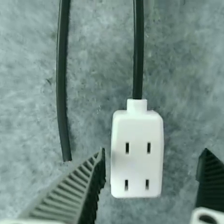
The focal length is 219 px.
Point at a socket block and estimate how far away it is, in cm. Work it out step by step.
Pixel: (137, 145)
Endpoints: (136, 197), (138, 99)
Size in the image = sqrt((138 - 136)**2 + (197 - 99)**2) = 98 px
True size ~ 5.6 cm
Distance from the camera = focal length * true size / size in the image = 219 * 5.6 / 98 = 12.5 cm
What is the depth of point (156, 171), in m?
0.123
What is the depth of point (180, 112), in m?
0.141
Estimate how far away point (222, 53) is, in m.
0.136
